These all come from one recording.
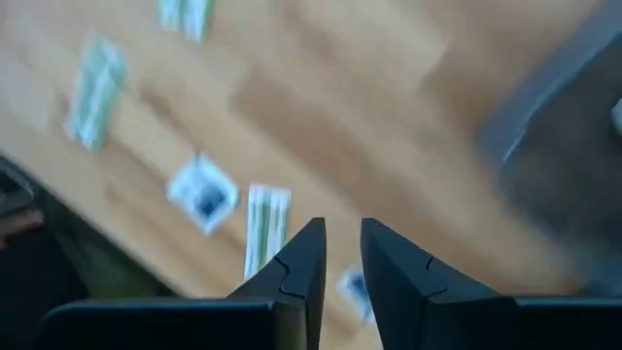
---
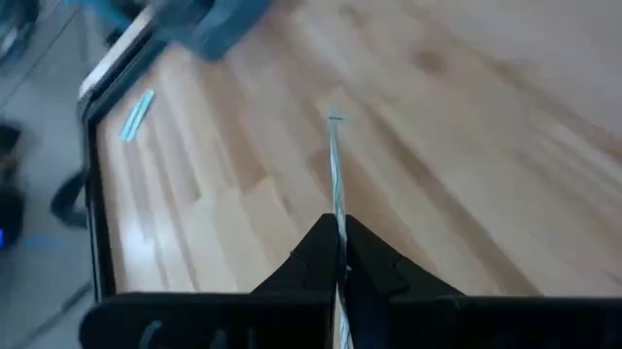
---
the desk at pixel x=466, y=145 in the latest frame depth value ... 25.0 centimeters
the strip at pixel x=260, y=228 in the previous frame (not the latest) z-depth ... 28.3 centimeters
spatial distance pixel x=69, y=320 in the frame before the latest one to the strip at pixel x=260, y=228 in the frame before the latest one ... 25.1 centimeters
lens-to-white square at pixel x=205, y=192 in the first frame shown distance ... 27.9 centimeters
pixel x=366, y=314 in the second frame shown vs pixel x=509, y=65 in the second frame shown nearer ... Pixel x=366, y=314 in the second frame shown
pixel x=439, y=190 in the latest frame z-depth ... 25.1 centimeters
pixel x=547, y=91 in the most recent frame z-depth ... 23.2 centimeters
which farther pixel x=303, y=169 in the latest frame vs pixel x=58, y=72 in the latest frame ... Pixel x=58, y=72 in the latest frame
